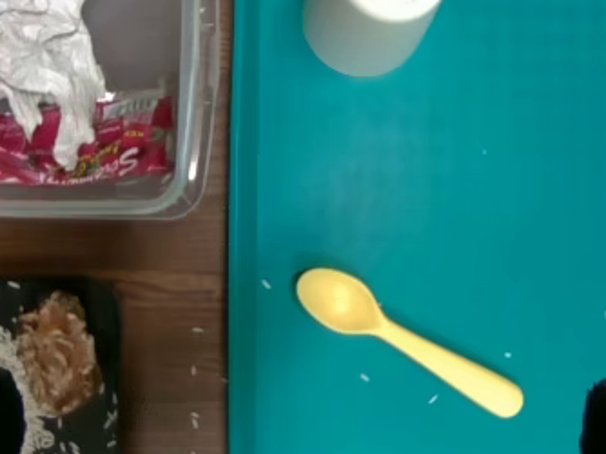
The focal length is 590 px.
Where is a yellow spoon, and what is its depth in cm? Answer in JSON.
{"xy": [336, 298], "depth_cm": 35.0}
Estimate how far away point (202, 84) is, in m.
0.345
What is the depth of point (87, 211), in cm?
24.9
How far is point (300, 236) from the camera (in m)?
0.360
